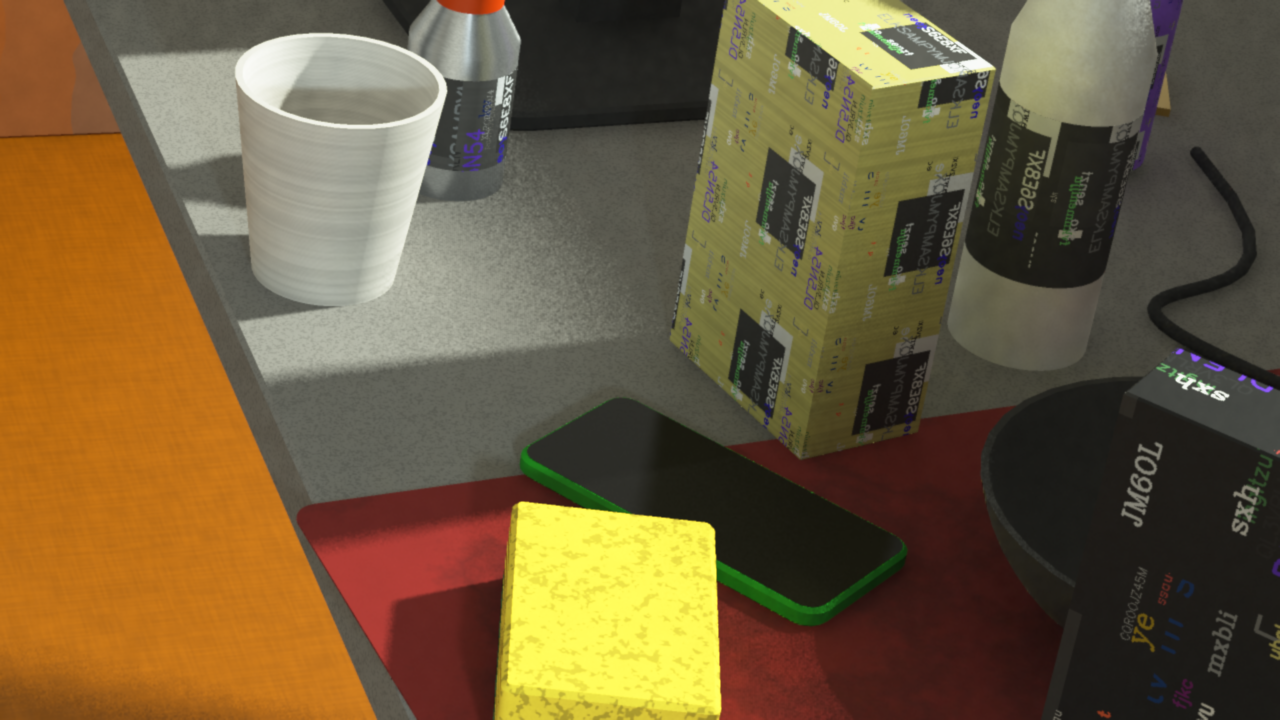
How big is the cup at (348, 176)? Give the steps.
Physical size ≈ 11.2 cm
Endpoints: (336, 34), (359, 302)
Apparent size = √((359 - 336)² + (302 - 34)²) = 269 px
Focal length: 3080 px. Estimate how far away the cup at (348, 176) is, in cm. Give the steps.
Distance = focal length × physical size / apparent size = 3080 × 11.2 / 269 = 128.2 cm
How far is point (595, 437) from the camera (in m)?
1.180
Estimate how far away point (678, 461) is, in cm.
117.3
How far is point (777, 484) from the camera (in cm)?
116.9
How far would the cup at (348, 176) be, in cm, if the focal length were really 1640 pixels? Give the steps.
Distance = focal length × physical size / apparent size = 1640 × 11.2 / 269 = 68.3 cm
